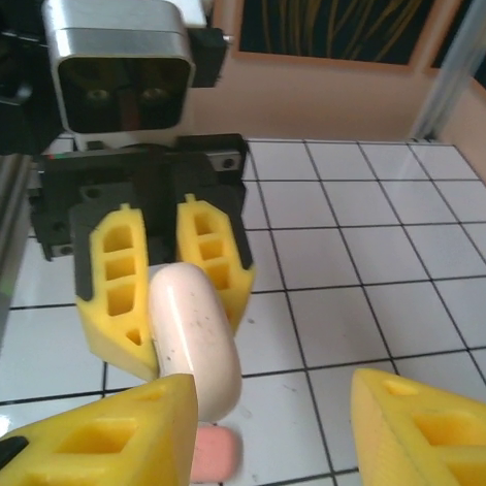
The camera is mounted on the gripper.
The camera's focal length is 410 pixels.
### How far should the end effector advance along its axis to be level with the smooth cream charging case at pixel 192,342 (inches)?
Looks like 1.0 inches.

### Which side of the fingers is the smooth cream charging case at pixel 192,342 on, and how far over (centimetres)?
My estimate is 2.3 centimetres left.

